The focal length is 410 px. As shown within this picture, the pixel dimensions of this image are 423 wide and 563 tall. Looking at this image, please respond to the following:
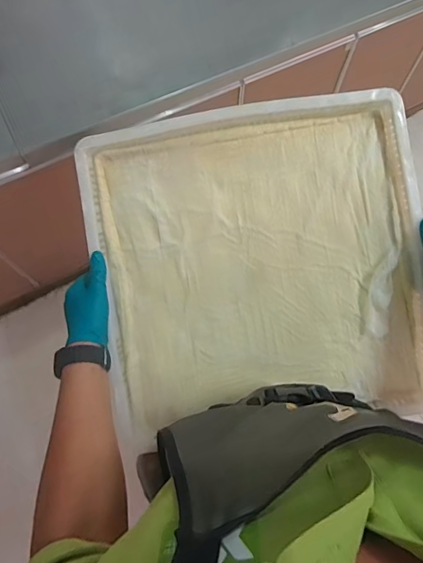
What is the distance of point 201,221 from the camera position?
61.4cm

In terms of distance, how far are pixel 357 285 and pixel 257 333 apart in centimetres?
17.0

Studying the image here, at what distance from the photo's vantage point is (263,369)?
64.7cm

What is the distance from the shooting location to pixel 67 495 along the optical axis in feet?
1.442

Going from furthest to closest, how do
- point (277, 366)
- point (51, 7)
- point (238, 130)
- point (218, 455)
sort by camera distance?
point (51, 7) → point (277, 366) → point (238, 130) → point (218, 455)

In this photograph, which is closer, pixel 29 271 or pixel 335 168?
pixel 335 168

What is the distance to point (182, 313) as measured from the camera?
2.107 feet

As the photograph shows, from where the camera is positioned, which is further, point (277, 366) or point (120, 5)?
point (120, 5)

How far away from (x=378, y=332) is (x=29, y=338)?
1.358 meters

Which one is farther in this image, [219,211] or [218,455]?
[219,211]

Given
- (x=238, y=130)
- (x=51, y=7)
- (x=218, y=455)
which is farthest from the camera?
(x=51, y=7)

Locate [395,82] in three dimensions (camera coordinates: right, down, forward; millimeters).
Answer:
(707, -764, 1454)

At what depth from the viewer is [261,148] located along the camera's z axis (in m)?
0.585

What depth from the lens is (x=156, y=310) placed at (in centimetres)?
63.9

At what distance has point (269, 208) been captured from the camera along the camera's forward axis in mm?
609

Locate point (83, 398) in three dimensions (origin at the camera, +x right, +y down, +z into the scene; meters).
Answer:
(-0.152, 0.138, 0.514)

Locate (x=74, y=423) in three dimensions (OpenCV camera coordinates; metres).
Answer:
(-0.156, 0.160, 0.496)

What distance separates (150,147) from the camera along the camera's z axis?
0.589m

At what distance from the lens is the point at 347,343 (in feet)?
2.067

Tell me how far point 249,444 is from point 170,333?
30.4 cm

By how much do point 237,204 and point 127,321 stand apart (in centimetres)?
24.4

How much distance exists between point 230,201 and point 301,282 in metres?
0.167

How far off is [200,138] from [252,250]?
0.186 m
